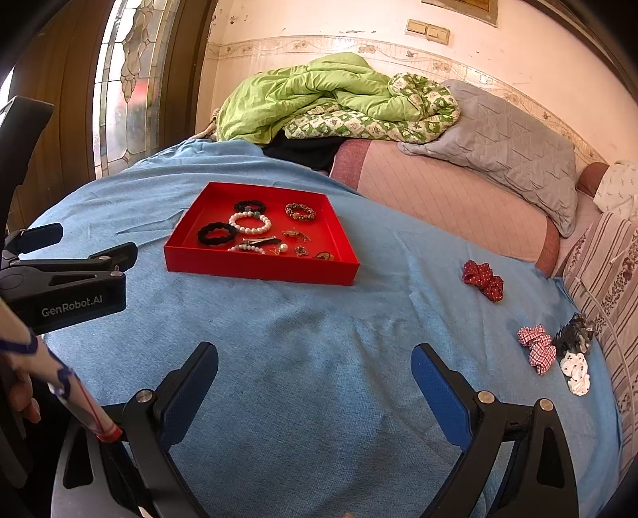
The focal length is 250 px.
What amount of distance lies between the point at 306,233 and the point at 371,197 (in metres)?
0.369

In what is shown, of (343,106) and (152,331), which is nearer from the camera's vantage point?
(152,331)

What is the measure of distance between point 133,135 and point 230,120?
21.34 inches

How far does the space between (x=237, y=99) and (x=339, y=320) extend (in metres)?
0.881

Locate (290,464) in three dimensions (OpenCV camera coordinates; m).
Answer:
(-0.017, 0.131, 0.131)

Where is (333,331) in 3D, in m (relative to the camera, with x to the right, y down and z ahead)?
(0.019, 0.058, 0.244)

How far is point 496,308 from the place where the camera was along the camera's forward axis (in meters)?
0.339

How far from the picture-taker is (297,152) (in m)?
0.735

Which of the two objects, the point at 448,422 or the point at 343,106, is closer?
the point at 448,422

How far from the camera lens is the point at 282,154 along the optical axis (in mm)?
727

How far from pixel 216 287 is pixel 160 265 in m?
0.089

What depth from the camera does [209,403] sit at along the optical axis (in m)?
0.155

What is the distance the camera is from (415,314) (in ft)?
0.965

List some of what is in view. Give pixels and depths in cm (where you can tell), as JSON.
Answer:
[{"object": "red scrunchie", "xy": [482, 279], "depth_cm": 35.0}, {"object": "checked scrunchie", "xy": [538, 350]}, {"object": "green quilt", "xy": [319, 99], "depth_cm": 68.1}]

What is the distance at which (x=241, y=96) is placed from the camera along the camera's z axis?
694mm

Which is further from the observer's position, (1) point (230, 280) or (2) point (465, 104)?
(2) point (465, 104)

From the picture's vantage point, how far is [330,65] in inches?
24.08

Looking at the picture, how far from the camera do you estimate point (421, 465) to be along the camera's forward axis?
0.131 metres
